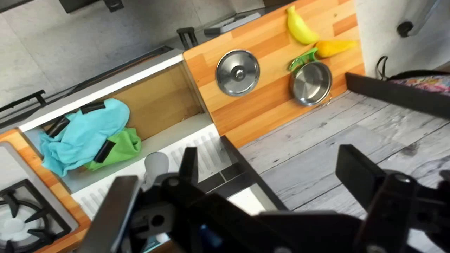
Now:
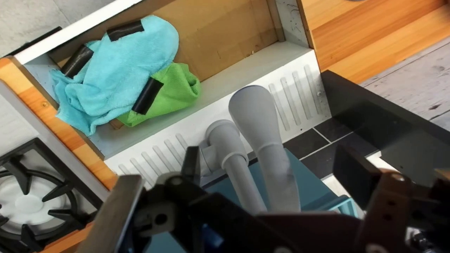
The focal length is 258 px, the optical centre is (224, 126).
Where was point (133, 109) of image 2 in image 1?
[94, 159]
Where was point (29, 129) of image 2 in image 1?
[22, 173]
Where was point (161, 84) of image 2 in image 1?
[114, 143]
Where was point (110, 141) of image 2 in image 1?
[76, 180]
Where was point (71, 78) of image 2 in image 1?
[53, 137]
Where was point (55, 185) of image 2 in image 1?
[34, 211]
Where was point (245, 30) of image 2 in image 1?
[176, 106]
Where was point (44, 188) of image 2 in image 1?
[26, 213]
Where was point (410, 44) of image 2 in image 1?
[276, 119]
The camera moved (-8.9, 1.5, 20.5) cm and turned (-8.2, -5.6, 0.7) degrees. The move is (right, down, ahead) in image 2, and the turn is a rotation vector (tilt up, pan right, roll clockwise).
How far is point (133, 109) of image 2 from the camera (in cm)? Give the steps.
Match in image 1: (94, 159)
Lens distortion: small
With the camera's turn undone = (94, 159) rotated by (8.2, 5.6, -0.7) degrees = (125, 123)
Disparity in y = 123 - 109 = 14 px
Pixels from centre = 123 - 126 = -3 px
Depth = (focal length · move down - pixels from centre · move ahead) / disparity = (258 · 1.5 - (-3) · 20.5) / 14 = (387 - (-61.5)) / 14 = 448.5 / 14 = 32.0 cm
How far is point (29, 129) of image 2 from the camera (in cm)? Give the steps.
Match in image 1: (22, 173)
Lens distortion: small
With the camera's turn undone = (22, 173) rotated by (8.2, 5.6, -0.7) degrees = (63, 136)
Disparity in x = 63 - 29 = 34 px
Pixels from centre = 63 - 224 = -161 px
Depth = (focal length · move right - pixels from centre · move ahead) / disparity = (258 · (-8.9) - (-161) · 20.5) / 34 = (-2296.2 - (-3300.5)) / 34 = 1004.3 / 34 = 29.5 cm
